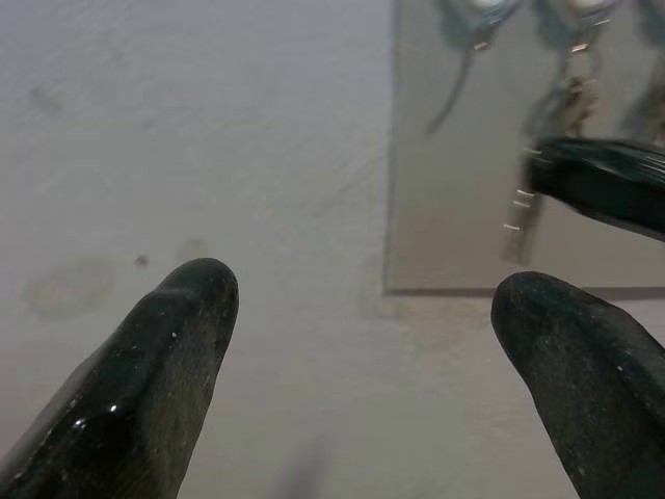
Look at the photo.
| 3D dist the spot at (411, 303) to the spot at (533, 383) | 23.6 cm. |
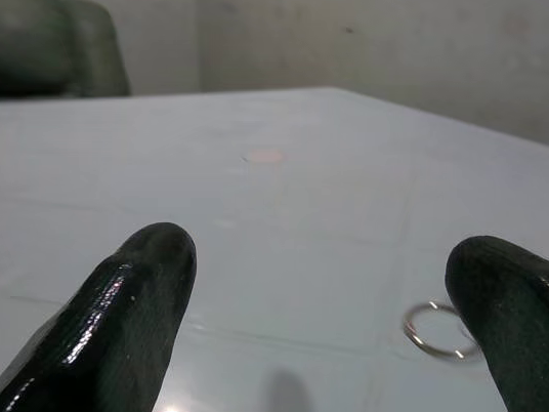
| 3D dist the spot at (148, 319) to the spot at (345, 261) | 21.4 cm. |
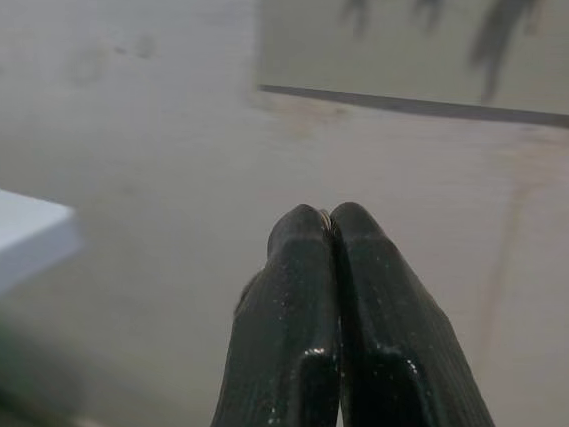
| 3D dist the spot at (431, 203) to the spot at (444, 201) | 1.2 cm. |
